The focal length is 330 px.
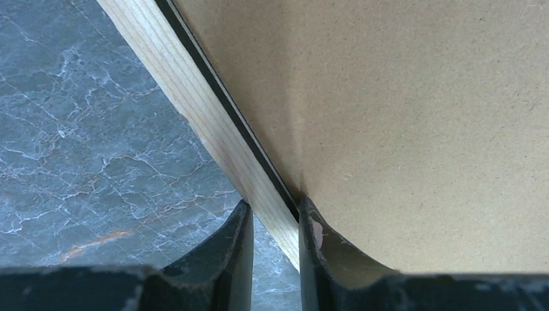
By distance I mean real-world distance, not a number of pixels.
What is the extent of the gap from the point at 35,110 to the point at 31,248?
0.099 m

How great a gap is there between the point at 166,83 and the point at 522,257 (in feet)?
0.683

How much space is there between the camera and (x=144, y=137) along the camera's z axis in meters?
0.141

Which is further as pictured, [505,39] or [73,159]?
[73,159]

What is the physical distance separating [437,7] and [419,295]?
106 mm

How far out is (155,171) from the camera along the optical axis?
0.499ft

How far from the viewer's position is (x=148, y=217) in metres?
0.171

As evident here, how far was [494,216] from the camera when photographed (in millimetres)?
162

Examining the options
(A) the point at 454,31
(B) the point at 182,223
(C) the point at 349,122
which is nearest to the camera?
(A) the point at 454,31

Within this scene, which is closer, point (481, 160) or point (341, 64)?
point (341, 64)

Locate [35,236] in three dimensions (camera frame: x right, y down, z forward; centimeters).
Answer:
(-13.2, 4.5, 18.0)

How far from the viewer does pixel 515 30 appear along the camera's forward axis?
111 mm

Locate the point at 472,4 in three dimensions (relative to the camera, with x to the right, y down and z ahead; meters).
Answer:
(0.065, -0.049, 0.107)

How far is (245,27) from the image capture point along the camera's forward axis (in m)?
0.112

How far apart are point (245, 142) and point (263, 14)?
4.9 centimetres

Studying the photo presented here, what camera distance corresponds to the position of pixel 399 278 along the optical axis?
32 mm

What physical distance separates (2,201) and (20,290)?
0.173 m

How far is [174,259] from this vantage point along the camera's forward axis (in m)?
0.192

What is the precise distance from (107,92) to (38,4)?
34 millimetres

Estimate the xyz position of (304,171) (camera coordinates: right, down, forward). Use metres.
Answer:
(0.014, 0.007, 0.147)

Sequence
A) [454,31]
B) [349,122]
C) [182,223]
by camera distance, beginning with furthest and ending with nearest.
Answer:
1. [182,223]
2. [349,122]
3. [454,31]

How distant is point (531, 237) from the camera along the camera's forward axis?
0.171 metres

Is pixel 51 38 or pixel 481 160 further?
pixel 481 160
